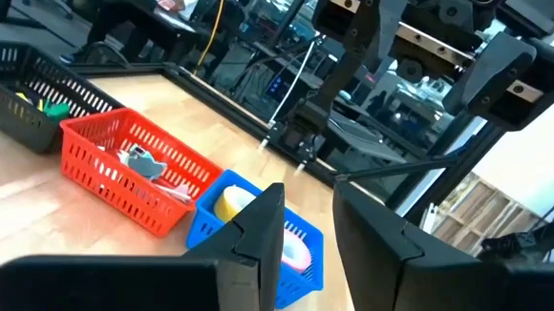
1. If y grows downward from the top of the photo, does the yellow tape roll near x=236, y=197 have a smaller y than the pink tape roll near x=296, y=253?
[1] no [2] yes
[2]
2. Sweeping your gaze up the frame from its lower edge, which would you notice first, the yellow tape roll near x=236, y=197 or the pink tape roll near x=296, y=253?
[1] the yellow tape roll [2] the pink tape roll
[2]
